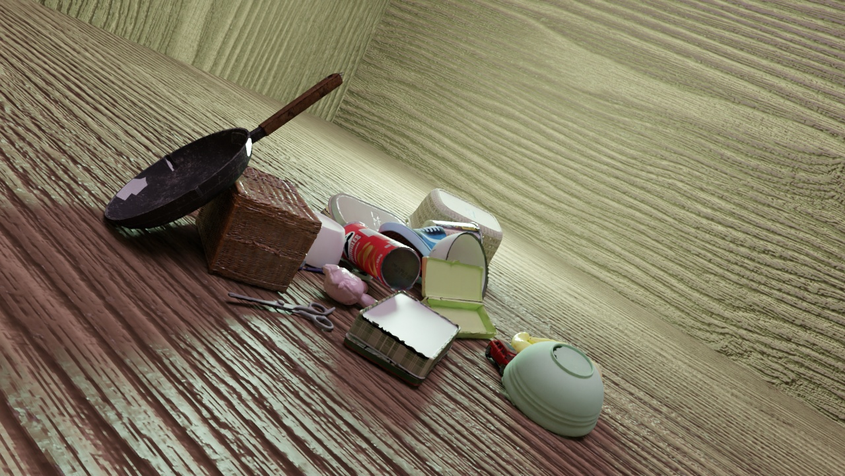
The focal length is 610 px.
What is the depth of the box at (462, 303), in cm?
103.3
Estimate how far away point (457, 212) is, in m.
1.483
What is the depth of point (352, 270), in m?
0.969
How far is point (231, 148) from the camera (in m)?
0.777
